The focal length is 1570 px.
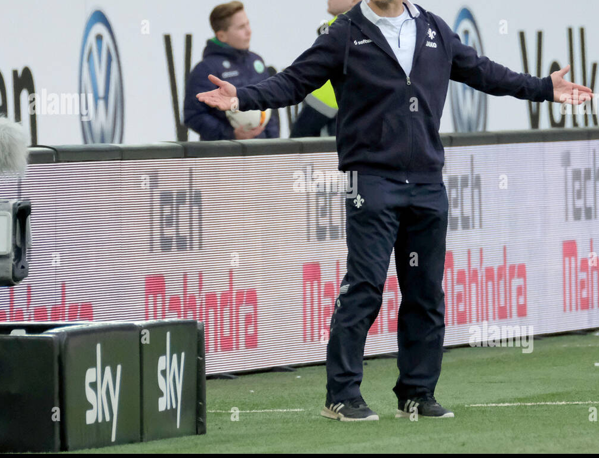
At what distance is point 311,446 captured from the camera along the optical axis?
243 inches

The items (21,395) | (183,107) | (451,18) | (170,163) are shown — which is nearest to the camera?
(21,395)

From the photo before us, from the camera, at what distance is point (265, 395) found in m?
8.70

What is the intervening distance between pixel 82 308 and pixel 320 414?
1.95 meters

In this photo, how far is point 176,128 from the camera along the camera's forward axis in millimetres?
12157

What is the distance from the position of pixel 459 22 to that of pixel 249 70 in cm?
327

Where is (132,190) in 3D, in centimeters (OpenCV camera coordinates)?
(-97, -23, 915)

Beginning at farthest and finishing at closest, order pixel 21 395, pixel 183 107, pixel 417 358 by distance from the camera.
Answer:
pixel 183 107
pixel 417 358
pixel 21 395

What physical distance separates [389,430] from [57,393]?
1.46 m

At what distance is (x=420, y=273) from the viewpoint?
705 cm

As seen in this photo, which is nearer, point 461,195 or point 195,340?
point 195,340

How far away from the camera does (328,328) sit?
33.3 ft

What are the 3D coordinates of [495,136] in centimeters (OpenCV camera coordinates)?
(138, -66, 1103)

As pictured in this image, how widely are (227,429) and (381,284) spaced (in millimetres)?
951

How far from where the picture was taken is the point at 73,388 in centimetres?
603

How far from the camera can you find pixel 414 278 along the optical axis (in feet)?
23.2

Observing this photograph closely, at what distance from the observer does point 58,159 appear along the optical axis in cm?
878

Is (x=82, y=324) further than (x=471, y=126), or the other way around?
(x=471, y=126)

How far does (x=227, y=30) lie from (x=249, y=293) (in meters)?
2.30

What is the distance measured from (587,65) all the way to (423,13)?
770 centimetres

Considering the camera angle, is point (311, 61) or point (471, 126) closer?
point (311, 61)

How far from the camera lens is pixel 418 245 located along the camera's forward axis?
704 centimetres
